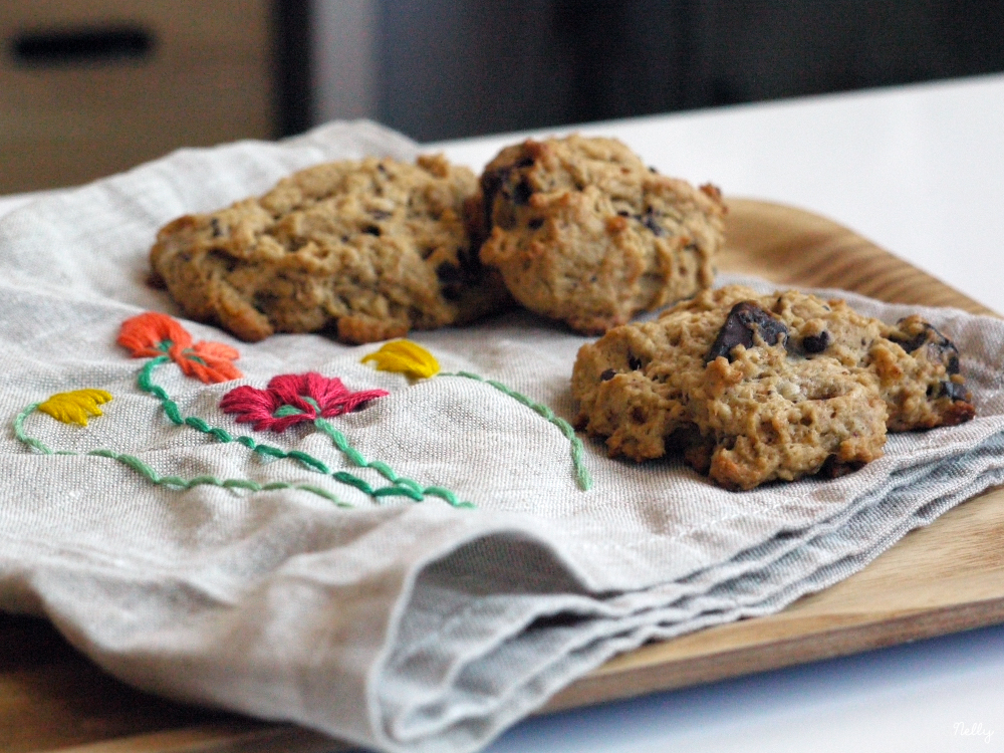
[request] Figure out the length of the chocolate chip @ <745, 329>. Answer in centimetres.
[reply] 1.6 cm
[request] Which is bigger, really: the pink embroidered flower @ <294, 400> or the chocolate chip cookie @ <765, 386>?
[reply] the chocolate chip cookie
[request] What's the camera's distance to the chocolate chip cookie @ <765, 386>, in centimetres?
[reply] 34.2 cm
